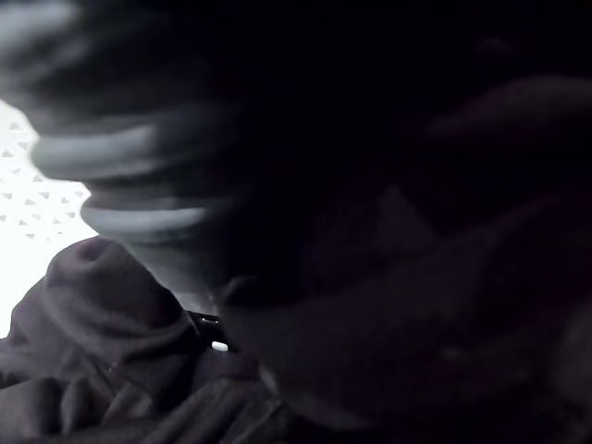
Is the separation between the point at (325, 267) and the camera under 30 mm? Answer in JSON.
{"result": false}
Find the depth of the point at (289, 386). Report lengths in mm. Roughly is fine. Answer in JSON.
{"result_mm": 67}
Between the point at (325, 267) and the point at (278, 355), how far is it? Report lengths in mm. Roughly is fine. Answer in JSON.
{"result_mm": 24}
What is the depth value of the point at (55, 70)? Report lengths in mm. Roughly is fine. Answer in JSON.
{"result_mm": 44}
